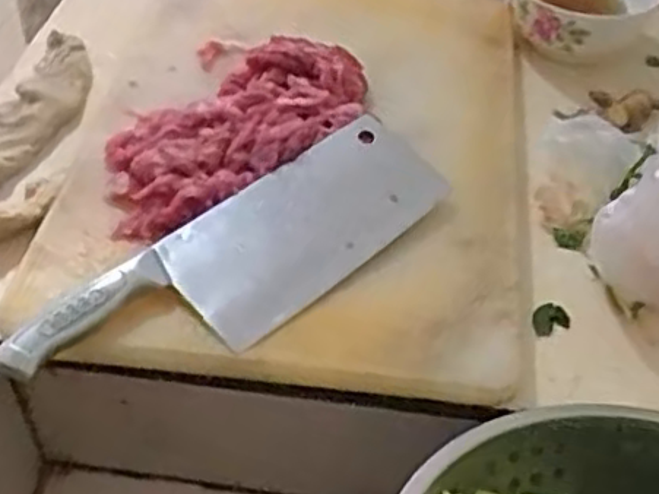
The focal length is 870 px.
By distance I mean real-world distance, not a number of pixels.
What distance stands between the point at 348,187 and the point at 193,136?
0.111 metres

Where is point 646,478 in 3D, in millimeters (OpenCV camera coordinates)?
(185, 135, 496)

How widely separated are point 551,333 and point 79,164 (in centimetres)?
33.9

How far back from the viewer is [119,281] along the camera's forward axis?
51.2 centimetres

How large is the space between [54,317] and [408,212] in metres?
0.227

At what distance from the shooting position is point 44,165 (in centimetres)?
62.4

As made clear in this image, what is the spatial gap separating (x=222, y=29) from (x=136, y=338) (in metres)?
0.328

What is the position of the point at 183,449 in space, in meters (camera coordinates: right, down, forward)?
(-0.099, 0.138, 0.598)

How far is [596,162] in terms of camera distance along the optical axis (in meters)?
0.615

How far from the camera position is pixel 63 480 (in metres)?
0.617

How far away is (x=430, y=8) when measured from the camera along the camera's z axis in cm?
75.0

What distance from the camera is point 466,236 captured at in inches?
22.02

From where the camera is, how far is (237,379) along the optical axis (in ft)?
1.675

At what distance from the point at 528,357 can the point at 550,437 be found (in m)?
0.052

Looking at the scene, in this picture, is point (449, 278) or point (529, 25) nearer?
point (449, 278)

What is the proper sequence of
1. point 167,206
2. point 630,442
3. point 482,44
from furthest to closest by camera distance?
1. point 482,44
2. point 167,206
3. point 630,442

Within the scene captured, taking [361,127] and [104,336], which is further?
[361,127]

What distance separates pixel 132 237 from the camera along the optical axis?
21.59 inches

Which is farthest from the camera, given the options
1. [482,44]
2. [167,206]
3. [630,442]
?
[482,44]

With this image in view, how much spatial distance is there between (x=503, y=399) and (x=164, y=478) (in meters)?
0.254

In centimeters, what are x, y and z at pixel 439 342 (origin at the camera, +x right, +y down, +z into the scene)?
(6.4, 5.6, 50.6)

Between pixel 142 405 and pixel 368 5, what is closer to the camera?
pixel 142 405

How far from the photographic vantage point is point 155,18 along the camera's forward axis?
2.481 feet
